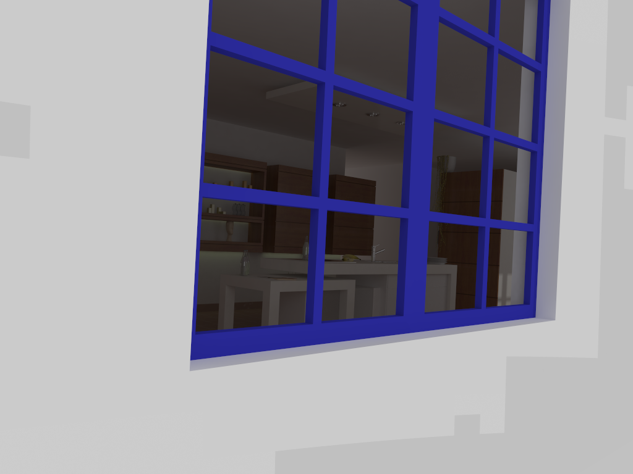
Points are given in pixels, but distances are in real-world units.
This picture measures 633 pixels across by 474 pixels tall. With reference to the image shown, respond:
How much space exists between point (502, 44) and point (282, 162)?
5.99 meters

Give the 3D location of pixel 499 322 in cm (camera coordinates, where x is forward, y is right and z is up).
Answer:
(211, 71, -33)

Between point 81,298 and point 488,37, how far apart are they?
1699 mm

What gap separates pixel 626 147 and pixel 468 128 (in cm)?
133

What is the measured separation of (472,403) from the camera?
72.8 inches

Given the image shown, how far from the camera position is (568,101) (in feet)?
7.52

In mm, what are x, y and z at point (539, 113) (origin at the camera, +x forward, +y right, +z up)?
(2297, 934, 517)

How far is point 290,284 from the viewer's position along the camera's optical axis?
4576 millimetres

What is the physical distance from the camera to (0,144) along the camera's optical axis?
0.87m

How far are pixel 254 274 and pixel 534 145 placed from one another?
10.7 ft

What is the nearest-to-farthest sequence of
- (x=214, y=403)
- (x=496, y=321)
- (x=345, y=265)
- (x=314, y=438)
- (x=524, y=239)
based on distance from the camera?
(x=214, y=403)
(x=314, y=438)
(x=496, y=321)
(x=524, y=239)
(x=345, y=265)

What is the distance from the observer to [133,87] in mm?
1014

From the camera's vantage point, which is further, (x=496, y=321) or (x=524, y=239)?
(x=524, y=239)

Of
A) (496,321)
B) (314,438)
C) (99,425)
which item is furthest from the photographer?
(496,321)

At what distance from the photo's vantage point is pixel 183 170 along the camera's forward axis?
1.09m

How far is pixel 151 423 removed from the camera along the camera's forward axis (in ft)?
3.47

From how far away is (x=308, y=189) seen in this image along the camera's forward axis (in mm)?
7794

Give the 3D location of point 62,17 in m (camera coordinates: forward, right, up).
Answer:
(0.93, -0.43, 0.37)

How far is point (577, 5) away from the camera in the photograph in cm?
232

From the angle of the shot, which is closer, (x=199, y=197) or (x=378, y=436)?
(x=199, y=197)

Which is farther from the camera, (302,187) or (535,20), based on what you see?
(302,187)

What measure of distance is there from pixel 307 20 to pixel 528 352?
8.79ft

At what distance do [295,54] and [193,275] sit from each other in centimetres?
368
